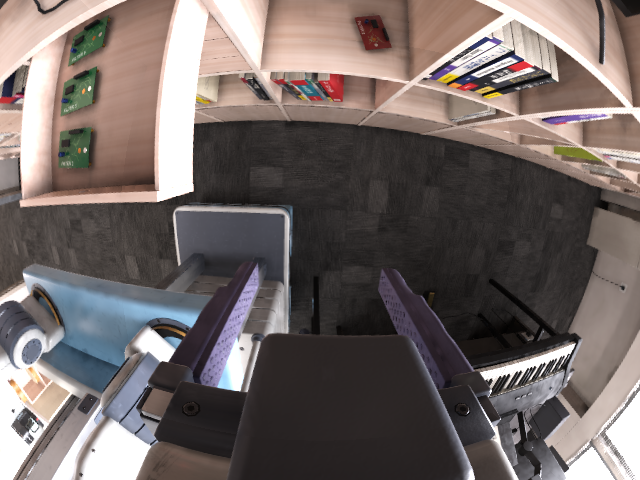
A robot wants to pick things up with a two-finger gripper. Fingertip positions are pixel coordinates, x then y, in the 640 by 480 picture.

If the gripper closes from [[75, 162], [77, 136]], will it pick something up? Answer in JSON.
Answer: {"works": false, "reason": "too_narrow"}

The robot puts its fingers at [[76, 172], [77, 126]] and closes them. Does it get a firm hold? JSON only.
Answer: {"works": true}

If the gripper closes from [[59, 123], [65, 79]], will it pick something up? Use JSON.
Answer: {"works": false, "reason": "slips"}

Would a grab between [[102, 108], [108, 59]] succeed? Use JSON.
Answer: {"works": false, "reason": "misses"}

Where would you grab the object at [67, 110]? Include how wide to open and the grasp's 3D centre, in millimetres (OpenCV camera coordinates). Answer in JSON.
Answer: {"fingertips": [[78, 118], [83, 68]], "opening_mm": 84, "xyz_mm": [-364, -224, 217]}

